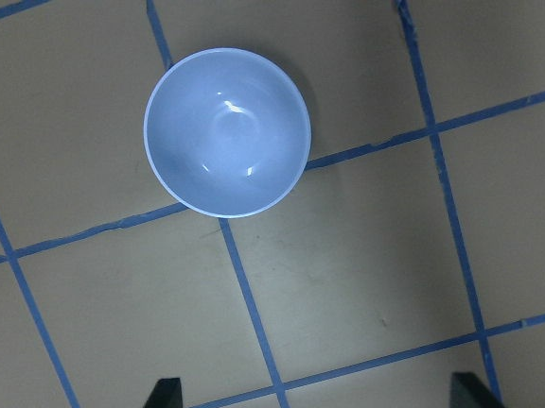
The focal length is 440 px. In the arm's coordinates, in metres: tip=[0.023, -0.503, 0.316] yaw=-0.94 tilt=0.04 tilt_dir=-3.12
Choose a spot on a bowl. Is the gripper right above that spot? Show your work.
Bowl: pixel (226, 120)
Where the gripper would land: (298, 238)
Error right in the picture ≈ -0.072 m
Error up in the picture ≈ 0.127 m
Picture right, in the arm's axes = (cos(yaw), sin(yaw)) = (cos(-0.94), sin(-0.94)) = (0.590, -0.808)
Picture up, in the arm's axes = (-sin(yaw), cos(yaw)) = (0.808, 0.590)
Move = error right · picture right + error up · picture up = -0.072 · (0.590, -0.808) + 0.127 · (0.808, 0.590) = (0.060, 0.133) m
Target = tip + move = (0.023, -0.503) + (0.060, 0.133) = (0.083, -0.370) m
Length of the move = √(0.060² + 0.133²) = 0.146 m
Lined up (within 0.02 m)? 0.146 ≥ 0.02, so no
